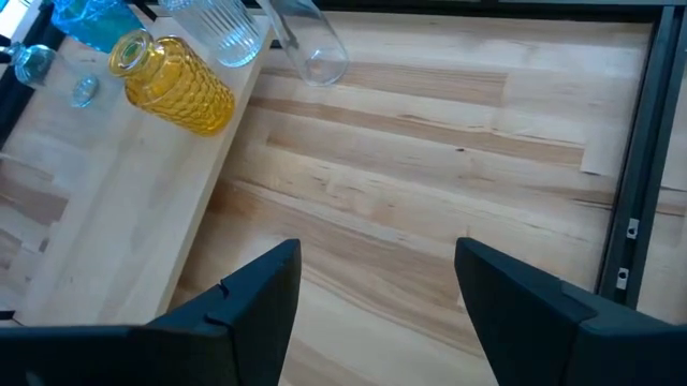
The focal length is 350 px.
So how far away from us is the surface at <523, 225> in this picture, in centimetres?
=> ~28.4 cm
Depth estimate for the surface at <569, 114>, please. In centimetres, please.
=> ~29.7 cm
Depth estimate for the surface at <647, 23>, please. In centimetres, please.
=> ~29.5 cm
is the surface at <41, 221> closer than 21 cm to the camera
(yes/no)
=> no
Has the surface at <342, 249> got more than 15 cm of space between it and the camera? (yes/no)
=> yes
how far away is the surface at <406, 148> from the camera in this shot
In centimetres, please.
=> ~33.8 cm
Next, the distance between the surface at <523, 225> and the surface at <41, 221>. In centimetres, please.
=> ~62.2 cm
